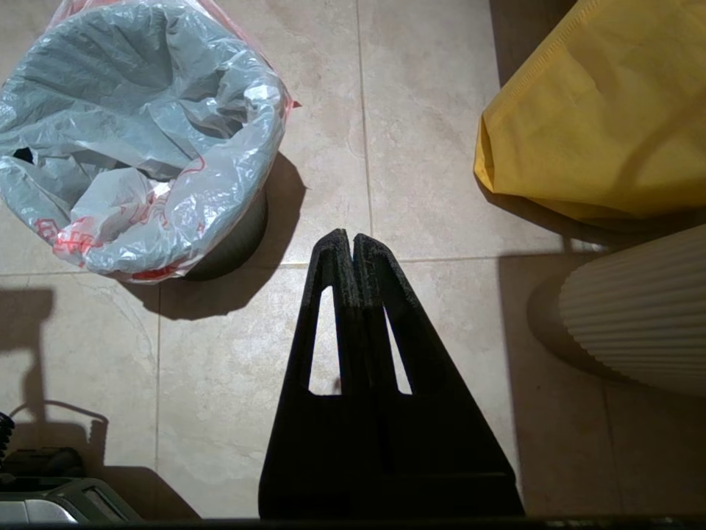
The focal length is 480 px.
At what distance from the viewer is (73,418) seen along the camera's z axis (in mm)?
607

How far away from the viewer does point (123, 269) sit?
389 mm

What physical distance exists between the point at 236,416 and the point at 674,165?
1.912 ft

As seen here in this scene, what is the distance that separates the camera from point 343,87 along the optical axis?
71.9 centimetres

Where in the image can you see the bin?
(235, 243)

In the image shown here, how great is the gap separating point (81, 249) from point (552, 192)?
1.764 feet

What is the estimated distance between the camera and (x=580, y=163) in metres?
0.561

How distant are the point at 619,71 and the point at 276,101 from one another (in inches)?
13.13

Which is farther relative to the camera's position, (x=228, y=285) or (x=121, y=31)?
(x=228, y=285)

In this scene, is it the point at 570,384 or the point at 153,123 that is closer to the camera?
the point at 153,123

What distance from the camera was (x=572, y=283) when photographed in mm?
579

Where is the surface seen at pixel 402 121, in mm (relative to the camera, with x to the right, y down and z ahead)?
(72, -218, 718)

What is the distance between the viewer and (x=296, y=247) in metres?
0.674

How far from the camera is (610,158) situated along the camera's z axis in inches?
21.12

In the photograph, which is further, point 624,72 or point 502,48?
point 502,48

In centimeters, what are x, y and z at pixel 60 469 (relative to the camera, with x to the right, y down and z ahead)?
(-34.4, 24.0, 51.8)

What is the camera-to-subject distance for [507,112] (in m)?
0.623

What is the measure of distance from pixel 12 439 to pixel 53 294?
0.664 ft

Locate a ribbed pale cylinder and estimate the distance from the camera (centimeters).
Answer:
[674, 317], 43.9 centimeters
